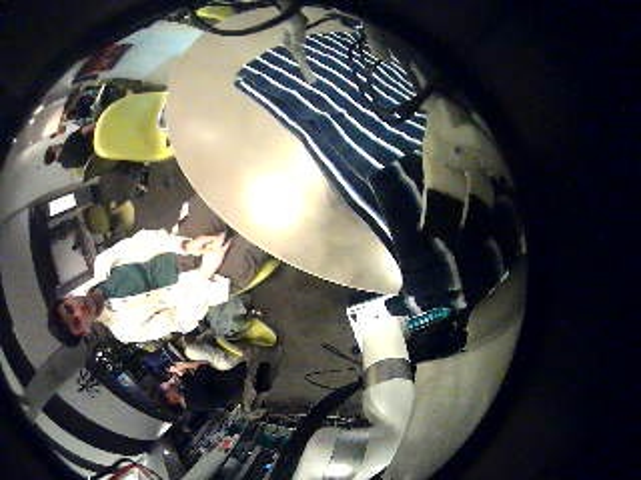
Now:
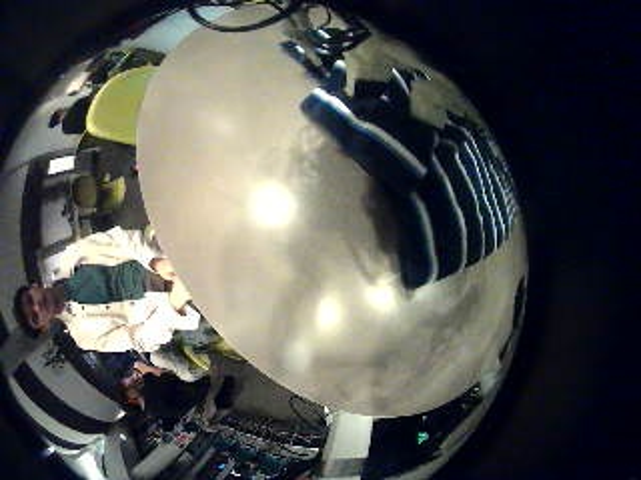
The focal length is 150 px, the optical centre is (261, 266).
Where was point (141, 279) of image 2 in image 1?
[173, 264]
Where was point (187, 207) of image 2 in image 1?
[222, 167]
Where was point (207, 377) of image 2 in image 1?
[242, 362]
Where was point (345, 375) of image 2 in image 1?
[337, 236]
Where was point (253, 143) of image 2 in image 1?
[251, 129]
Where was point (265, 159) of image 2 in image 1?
[257, 134]
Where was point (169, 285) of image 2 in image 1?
[198, 261]
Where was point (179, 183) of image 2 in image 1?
[214, 156]
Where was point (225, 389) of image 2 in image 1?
[261, 373]
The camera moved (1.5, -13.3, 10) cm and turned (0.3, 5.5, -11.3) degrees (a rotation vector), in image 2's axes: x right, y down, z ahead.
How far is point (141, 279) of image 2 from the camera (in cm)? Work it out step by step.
Same point in image 1: (173, 264)
Lens distortion: too large to triangulate
Depth ≈ 48.2 cm
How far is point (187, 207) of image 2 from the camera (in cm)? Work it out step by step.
Same point in image 1: (222, 167)
Lens distortion: too large to triangulate
Depth ≈ 13.0 cm
